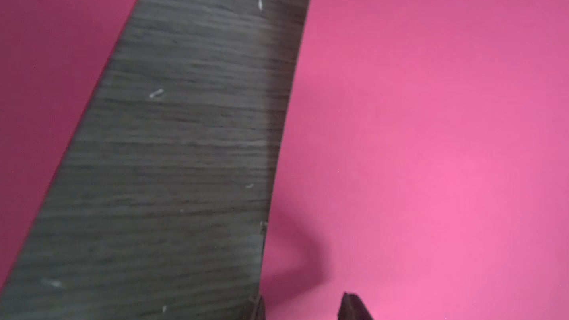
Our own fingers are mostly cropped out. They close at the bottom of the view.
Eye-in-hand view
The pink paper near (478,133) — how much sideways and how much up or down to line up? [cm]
right by 6.9; up by 5.1

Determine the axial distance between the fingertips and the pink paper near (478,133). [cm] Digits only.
3.3

